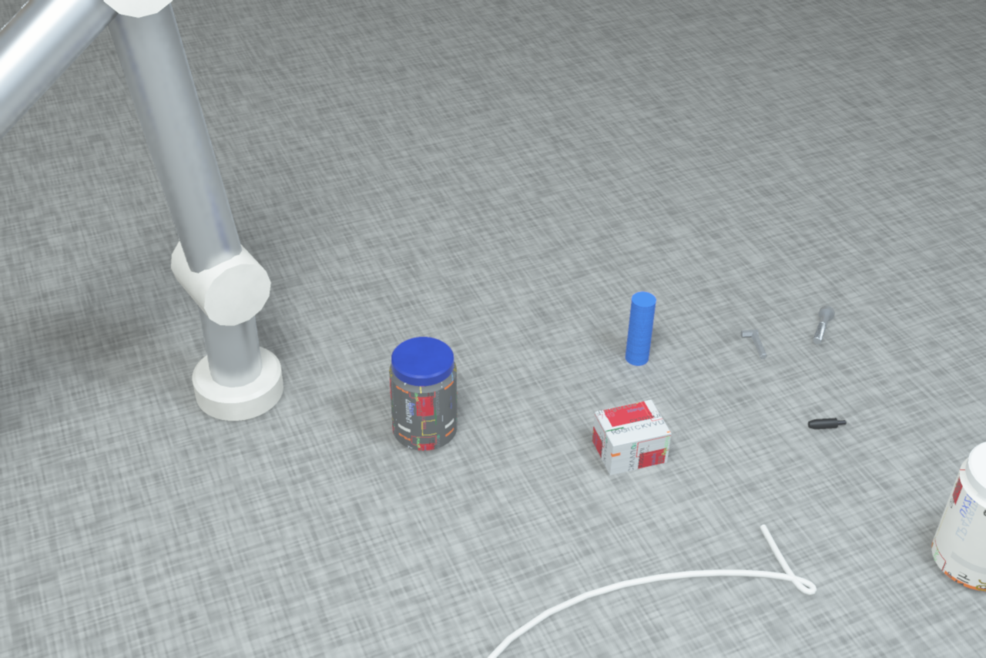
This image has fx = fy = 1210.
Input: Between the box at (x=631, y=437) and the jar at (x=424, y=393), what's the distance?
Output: The box at (x=631, y=437) and the jar at (x=424, y=393) sit about 0.7 feet from each other.
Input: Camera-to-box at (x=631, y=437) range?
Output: Along the camera's viewing axis, the box at (x=631, y=437) is 4.2 feet out.
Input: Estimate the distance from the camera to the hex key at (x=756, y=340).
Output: Along the camera's viewing axis, the hex key at (x=756, y=340) is 4.8 feet out.
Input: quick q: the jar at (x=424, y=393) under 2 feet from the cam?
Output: no
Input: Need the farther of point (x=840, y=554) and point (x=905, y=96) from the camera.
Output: Seen from the camera, of point (x=840, y=554) and point (x=905, y=96) the further one is point (x=905, y=96).
